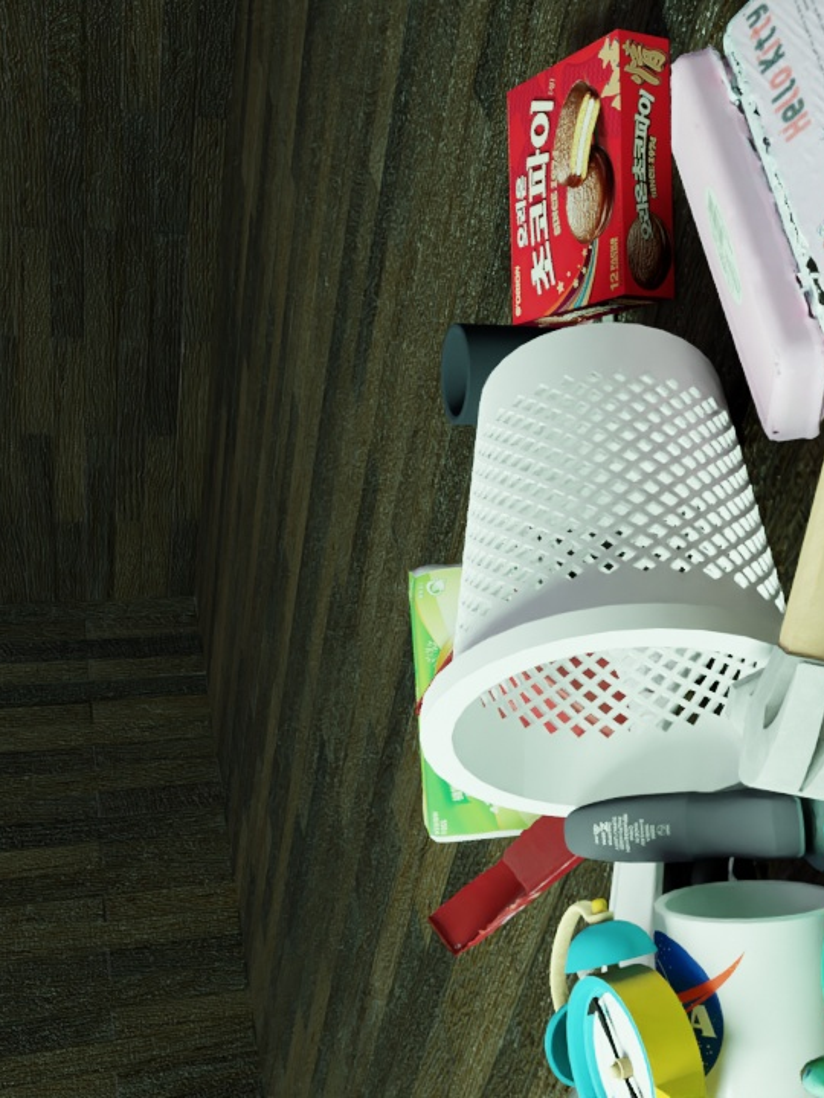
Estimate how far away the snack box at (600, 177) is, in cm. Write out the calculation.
Edge pixels: (594, 40), (598, 312)
Physical size ~ 16.9 cm
Apparent size = sqrt((598 - 594)**2 + (312 - 40)**2) = 272 px
Focal length ~ 1400 px
Distance from the camera = focal length * physical size / apparent size = 1400 * 16.9 / 272 = 87.0 cm
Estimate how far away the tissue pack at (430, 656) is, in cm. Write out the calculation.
Edge pixels: (410, 572), (493, 839)
Physical size ~ 20.6 cm
Apparent size = sqrt((493 - 410)**2 + (839 - 572)**2) = 280 px
Distance from the camera = focal length * physical size / apparent size = 1400 * 20.6 / 280 = 103.0 cm
